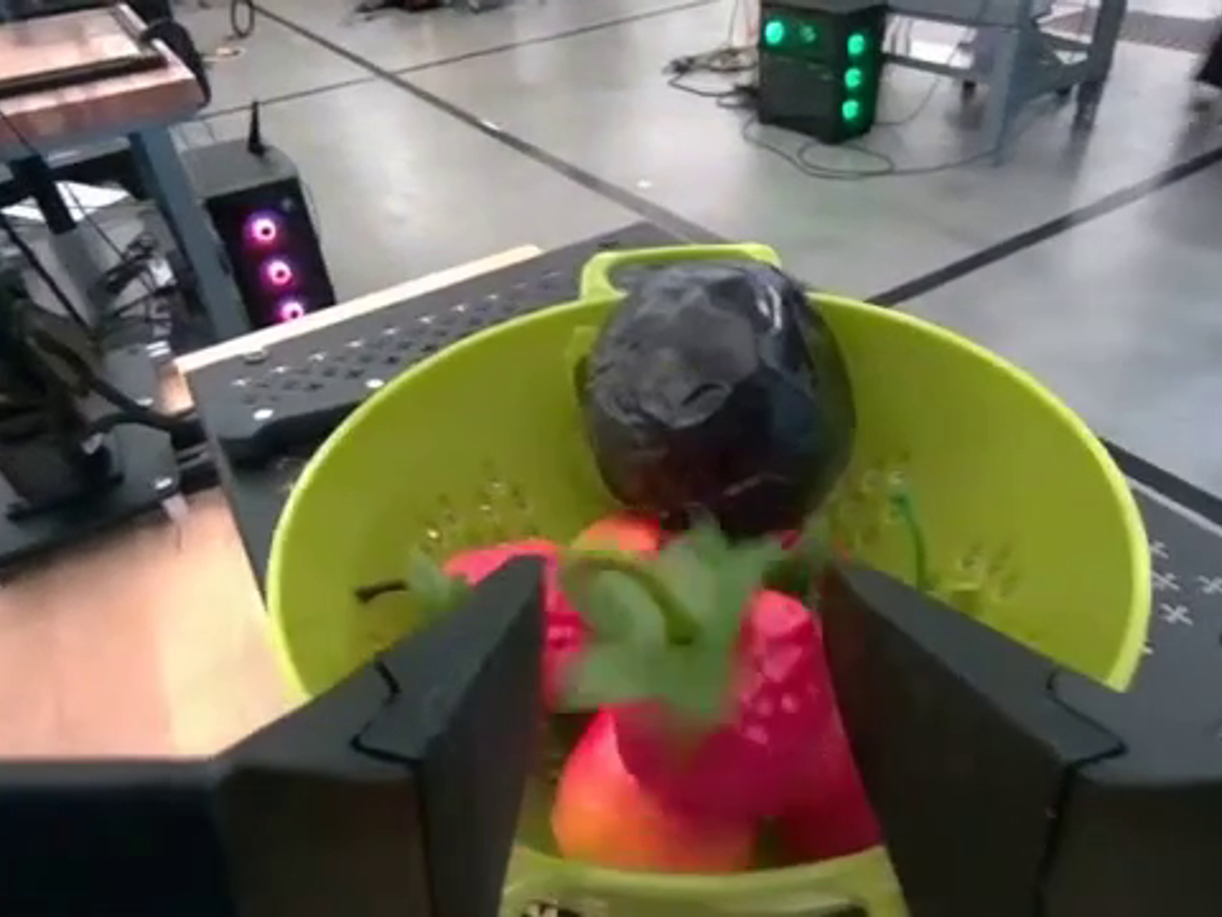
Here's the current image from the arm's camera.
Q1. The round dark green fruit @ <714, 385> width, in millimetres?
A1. 58 millimetres

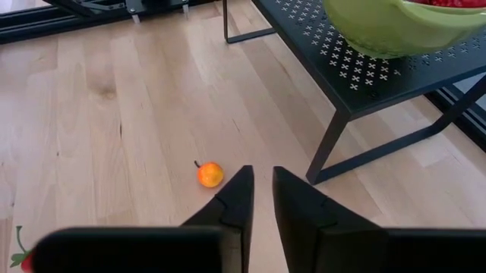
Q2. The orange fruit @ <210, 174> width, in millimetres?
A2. 33 millimetres

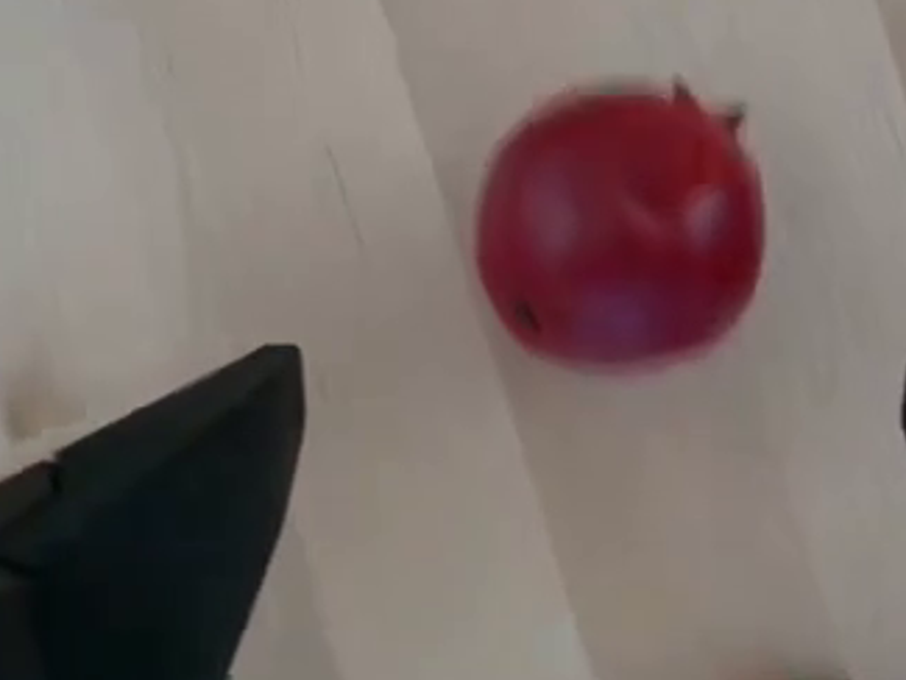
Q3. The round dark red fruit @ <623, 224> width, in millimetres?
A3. 46 millimetres

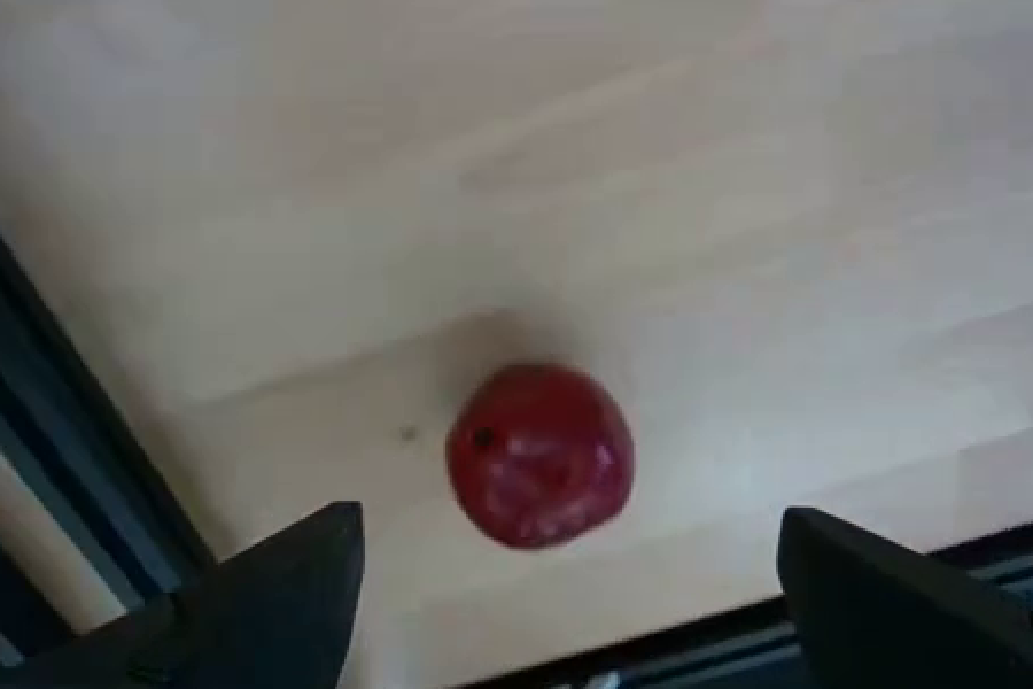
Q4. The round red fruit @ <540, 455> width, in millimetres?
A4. 47 millimetres

